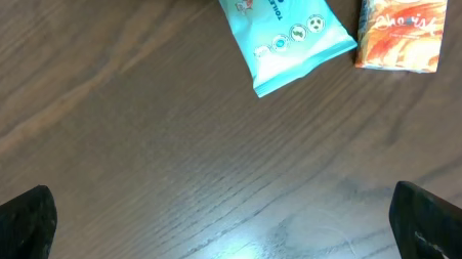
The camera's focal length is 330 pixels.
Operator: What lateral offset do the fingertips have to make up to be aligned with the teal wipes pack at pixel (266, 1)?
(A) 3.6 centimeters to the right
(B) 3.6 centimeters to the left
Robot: (A) 3.6 centimeters to the right
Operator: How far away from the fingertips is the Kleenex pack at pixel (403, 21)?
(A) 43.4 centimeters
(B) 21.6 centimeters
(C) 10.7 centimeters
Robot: (B) 21.6 centimeters
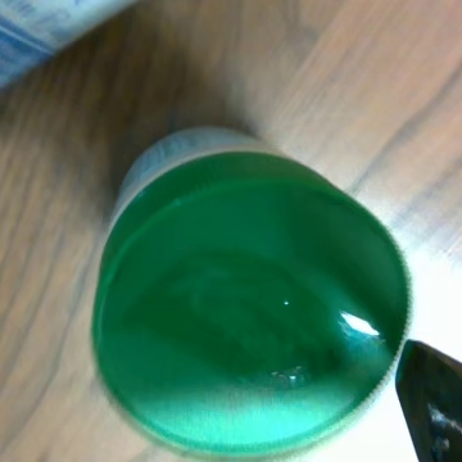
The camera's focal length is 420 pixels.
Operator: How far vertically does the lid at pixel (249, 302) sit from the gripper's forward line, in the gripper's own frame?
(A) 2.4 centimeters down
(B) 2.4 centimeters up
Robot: (B) 2.4 centimeters up
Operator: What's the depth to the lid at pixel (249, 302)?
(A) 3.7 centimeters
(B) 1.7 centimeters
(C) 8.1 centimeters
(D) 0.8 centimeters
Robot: (C) 8.1 centimeters
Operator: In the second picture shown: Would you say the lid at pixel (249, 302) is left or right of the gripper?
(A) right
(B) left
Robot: (A) right
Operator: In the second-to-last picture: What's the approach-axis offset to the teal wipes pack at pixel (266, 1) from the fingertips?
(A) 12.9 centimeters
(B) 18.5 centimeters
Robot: (B) 18.5 centimeters
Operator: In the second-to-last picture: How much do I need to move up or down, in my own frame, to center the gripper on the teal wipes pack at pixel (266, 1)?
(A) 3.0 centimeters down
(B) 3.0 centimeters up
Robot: (B) 3.0 centimeters up
